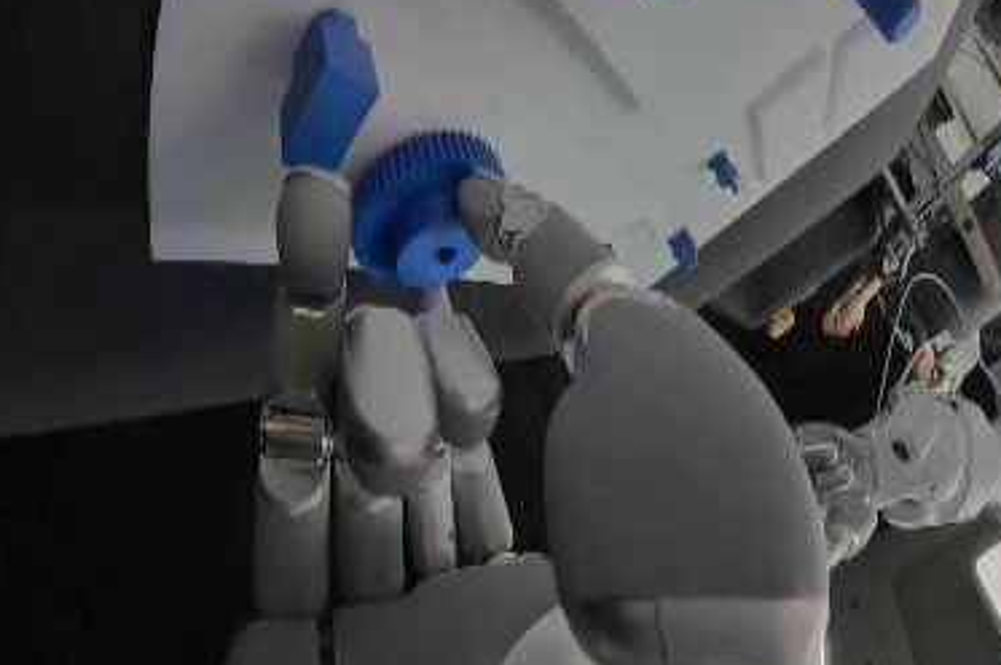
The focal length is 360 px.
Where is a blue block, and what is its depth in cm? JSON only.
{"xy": [331, 84], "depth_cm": 5.1}
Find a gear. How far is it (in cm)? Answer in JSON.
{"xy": [430, 207], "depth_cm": 11.7}
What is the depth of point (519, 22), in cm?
8.0
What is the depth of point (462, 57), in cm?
8.4
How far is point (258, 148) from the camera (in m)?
0.08
